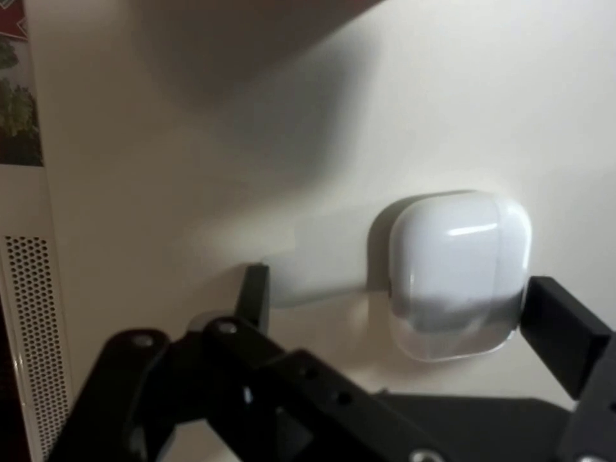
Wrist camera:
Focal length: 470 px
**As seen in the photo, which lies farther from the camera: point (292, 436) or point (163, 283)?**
point (163, 283)

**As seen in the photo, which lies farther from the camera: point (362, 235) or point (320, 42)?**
point (362, 235)

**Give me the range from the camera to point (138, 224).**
14.5 centimetres

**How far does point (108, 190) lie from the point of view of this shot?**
13.9 centimetres

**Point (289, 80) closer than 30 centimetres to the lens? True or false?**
true

